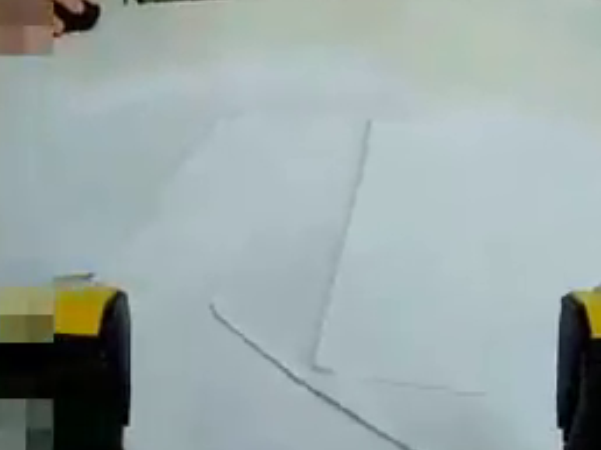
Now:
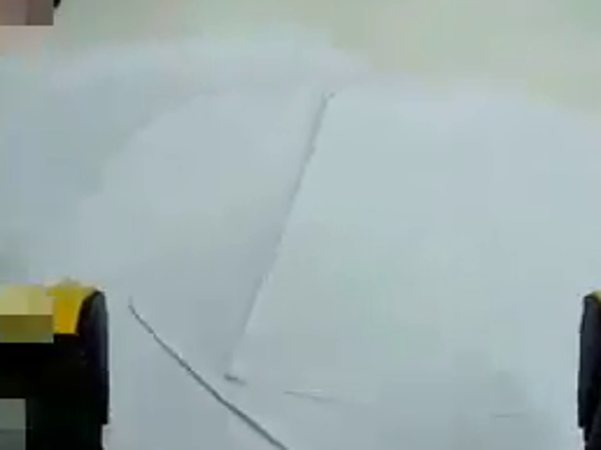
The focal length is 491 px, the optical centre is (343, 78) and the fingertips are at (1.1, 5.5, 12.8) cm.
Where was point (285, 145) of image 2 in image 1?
[324, 167]
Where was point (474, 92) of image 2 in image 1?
[503, 109]
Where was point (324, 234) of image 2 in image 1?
[380, 245]
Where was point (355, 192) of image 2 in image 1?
[402, 207]
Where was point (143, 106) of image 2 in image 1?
[181, 130]
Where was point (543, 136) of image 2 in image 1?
[570, 149]
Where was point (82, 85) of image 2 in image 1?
[127, 109]
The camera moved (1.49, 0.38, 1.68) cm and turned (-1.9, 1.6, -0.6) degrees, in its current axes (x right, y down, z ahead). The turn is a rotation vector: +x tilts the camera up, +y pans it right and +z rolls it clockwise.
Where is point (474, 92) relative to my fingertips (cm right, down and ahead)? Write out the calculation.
Same point in image 1: (503, 109)
Lens distortion: too large to triangulate
Depth ≈ 33.6 cm
Right of the camera ≈ 9.2 cm
Down from the camera ≈ 1.0 cm
Offset = (right, down, depth) − fingertips = (9.2, 1.0, 33.6) − (1.1, 5.5, 12.8) = (8.1, -4.5, 20.8) cm
Would closing now pinch that exact spot? no
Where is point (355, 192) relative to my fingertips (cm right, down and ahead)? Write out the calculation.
Same point in image 1: (402, 207)
Lens distortion: small
With the camera's turn undone = (402, 207) rotated by (1.9, -1.6, 0.6) degrees = (386, 190)
Parallax in x = 386 − 355 = 31 px
Pixels from centre = 386 − 343 = 43 px
Depth = (focal length × move right − pixels from centre × move ahead) ÷ parallax = (491 × 1.49 − 43 × 1.68) ÷ 31 = (731.59 − 72.24) ÷ 31 = 659.35 ÷ 31 = 21.3 cm
Right of the camera ≈ 0.5 cm
Down from the camera ≈ 5.1 cm
Offset = (right, down, depth) − fingertips = (0.5, 5.1, 21.3) − (1.1, 5.5, 12.8) = (-0.6, -0.4, 8.5) cm
Would closing now pinch that exact spot? no
